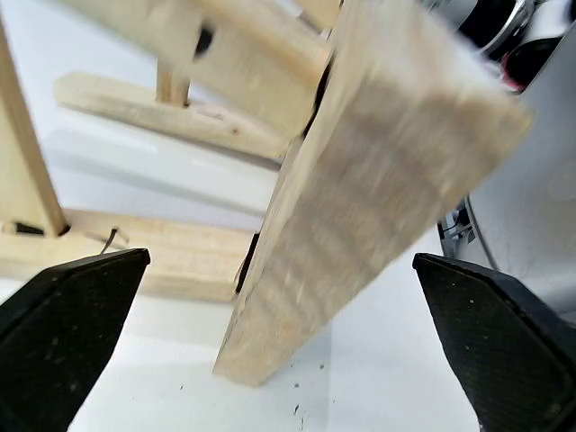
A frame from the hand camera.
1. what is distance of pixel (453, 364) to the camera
About 7.7cm
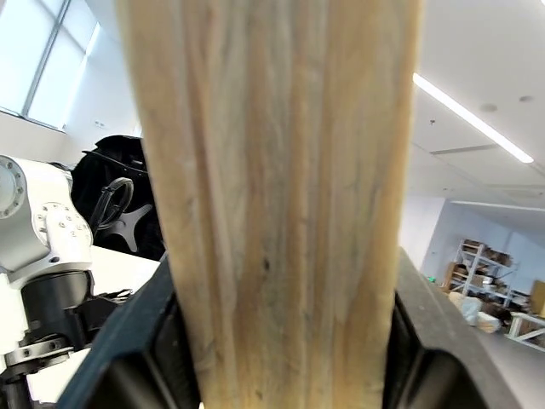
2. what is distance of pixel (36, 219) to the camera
About 22.7cm
